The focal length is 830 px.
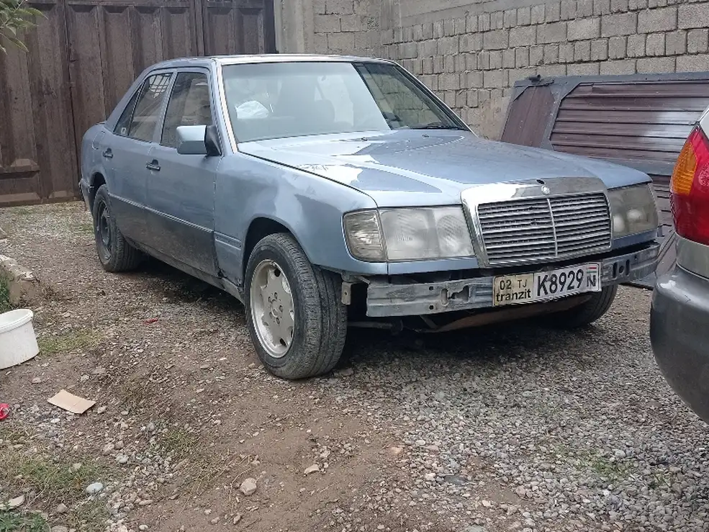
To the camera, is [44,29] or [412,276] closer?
[412,276]

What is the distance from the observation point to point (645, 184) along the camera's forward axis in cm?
402

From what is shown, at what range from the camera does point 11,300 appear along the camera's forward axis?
5587 millimetres

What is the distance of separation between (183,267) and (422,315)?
1986mm

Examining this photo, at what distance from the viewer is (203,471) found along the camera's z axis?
330cm

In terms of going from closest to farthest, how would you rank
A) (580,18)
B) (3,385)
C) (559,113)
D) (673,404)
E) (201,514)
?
(201,514) → (673,404) → (3,385) → (559,113) → (580,18)

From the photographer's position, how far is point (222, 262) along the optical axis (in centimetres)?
442

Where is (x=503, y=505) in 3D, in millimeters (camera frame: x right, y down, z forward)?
(511, 824, 2884)

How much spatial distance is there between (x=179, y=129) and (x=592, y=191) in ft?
7.17

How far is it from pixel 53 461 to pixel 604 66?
20.3 feet

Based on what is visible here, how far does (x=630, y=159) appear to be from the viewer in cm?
604

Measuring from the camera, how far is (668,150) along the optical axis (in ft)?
19.1

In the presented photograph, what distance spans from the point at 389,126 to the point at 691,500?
267cm

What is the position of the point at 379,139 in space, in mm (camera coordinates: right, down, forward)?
(137, -696, 4577)

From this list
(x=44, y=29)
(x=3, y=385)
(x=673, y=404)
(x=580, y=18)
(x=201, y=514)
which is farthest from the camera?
(x=44, y=29)

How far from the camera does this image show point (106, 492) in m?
3.33

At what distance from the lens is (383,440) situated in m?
3.29

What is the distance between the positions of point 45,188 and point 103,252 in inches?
157

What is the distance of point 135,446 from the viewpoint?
3639mm

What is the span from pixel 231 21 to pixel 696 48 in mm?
5840

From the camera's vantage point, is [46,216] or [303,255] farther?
[46,216]

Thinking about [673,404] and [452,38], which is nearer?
[673,404]

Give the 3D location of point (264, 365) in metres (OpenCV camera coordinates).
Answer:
(-0.44, 0.49, 4.06)
